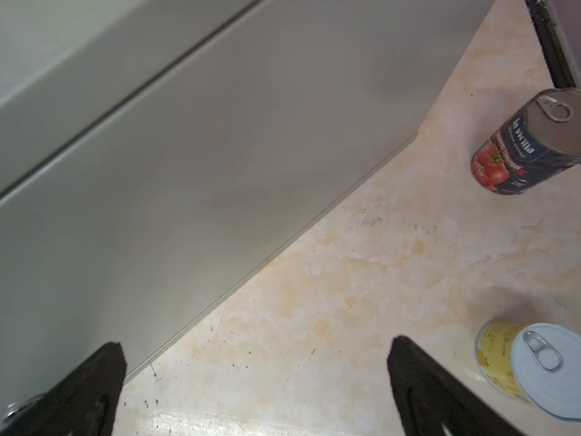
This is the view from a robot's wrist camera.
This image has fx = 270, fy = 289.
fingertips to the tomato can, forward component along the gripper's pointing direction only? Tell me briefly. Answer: Roughly 20.3 centimetres.
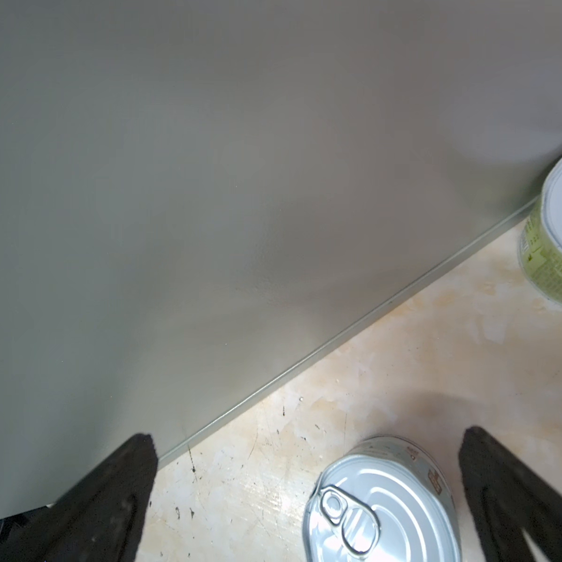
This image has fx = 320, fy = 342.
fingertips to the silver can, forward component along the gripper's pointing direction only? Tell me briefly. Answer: Roughly 2.6 centimetres.
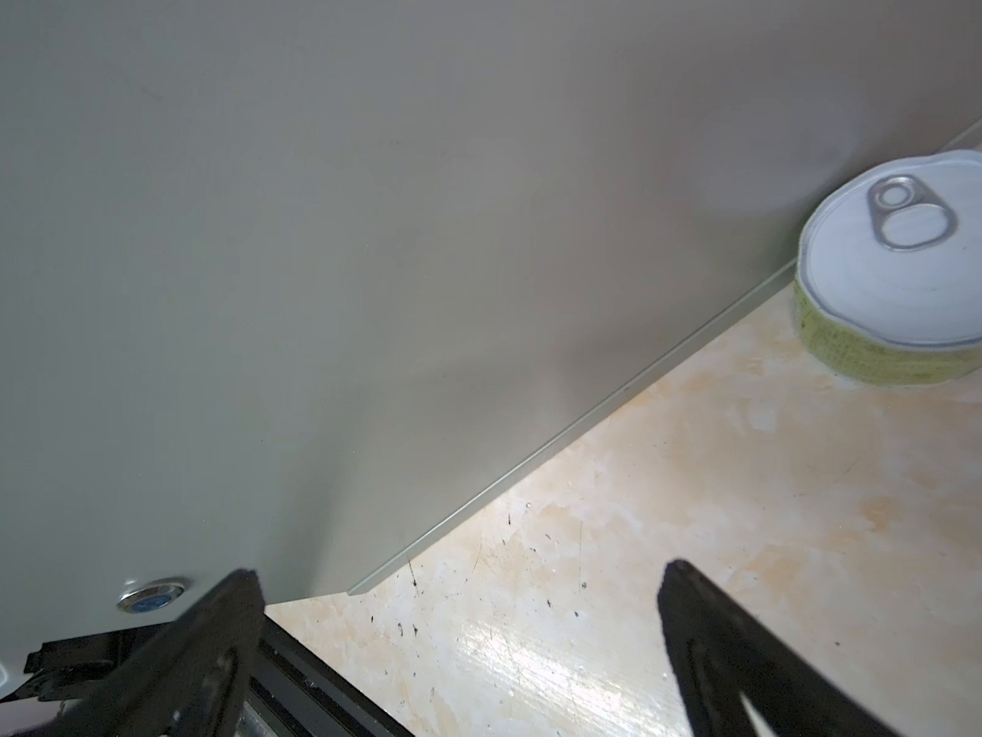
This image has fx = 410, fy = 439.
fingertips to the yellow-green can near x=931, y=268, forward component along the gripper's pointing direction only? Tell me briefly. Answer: Roughly 8.5 centimetres.
